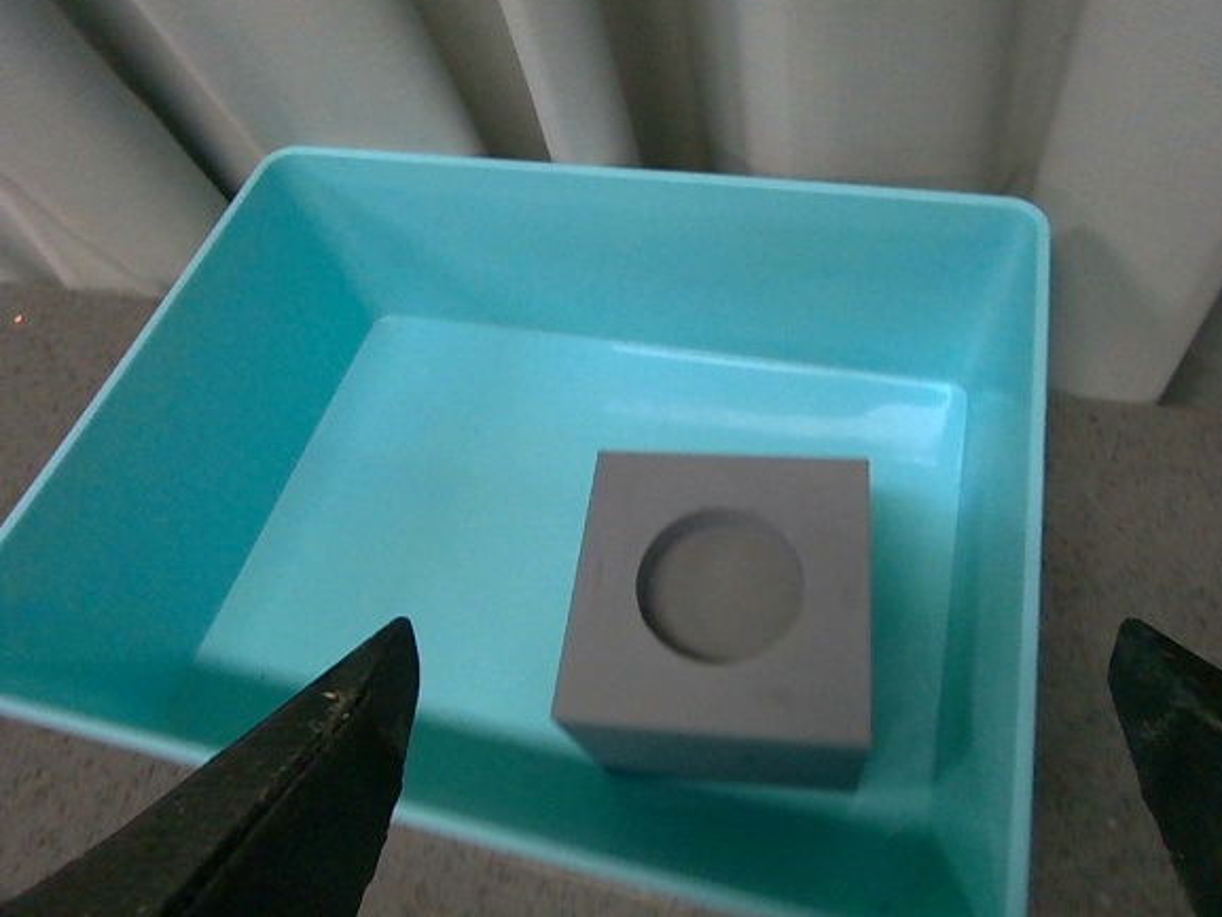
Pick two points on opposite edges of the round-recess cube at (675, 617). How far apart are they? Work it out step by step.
Real span ≈ 9.0 cm
Edges: (569, 614), (869, 623)
Span in pixels = √((869 - 569)² + (623 - 614)²) = 300 px
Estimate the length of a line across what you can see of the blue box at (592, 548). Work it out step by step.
Real span ≈ 32.1 cm
Edges: (14, 510), (1039, 579)
Span in pixels = √((1039 - 14)² + (579 - 510)²) = 1027 px
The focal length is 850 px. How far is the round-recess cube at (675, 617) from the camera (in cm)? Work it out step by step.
Depth = focal length · real span / span in pixels = 850 · 9.0 / 300 = 25.5 cm
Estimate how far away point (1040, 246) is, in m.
0.281
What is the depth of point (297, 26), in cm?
30.3
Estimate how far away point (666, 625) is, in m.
0.260
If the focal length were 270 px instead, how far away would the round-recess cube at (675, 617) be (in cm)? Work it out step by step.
Depth = focal length · real span / span in pixels = 270 · 9.0 / 300 = 8.1 cm
